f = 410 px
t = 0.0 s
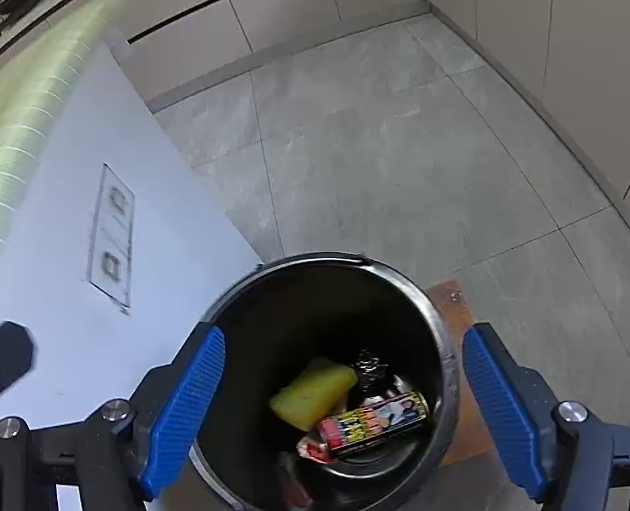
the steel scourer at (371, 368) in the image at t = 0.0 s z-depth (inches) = 19.2
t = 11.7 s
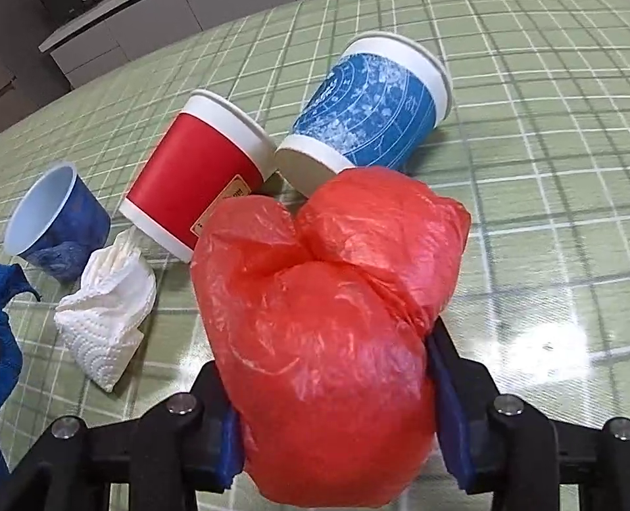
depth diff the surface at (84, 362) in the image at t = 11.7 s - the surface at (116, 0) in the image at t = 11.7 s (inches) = -45.9
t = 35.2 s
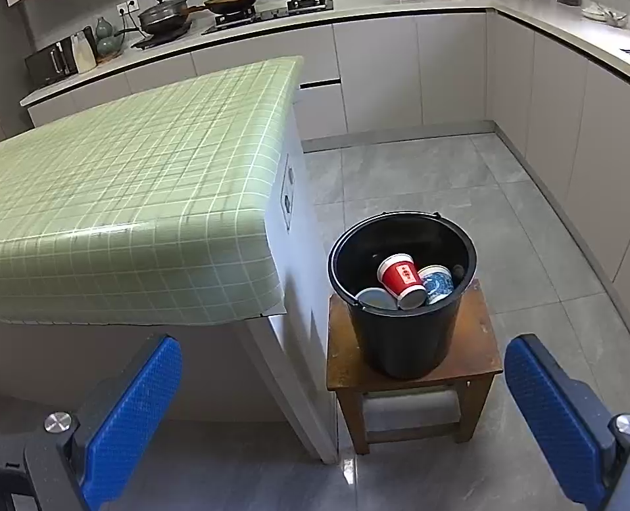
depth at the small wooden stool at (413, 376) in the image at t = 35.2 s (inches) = 28.7
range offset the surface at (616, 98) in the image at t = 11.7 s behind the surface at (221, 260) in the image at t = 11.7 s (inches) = 3.7
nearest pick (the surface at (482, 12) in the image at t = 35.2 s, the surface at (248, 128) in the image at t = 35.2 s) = surface at (248, 128) in the image at t = 35.2 s
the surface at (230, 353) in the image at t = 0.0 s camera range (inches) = 15.6
